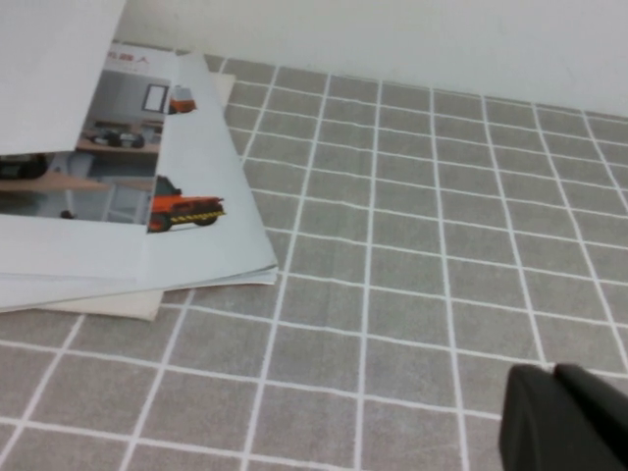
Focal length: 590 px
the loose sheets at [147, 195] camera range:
37.3 cm
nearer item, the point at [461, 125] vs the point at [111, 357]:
the point at [111, 357]
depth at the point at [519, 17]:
51.3 cm
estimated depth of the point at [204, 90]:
49.0 cm
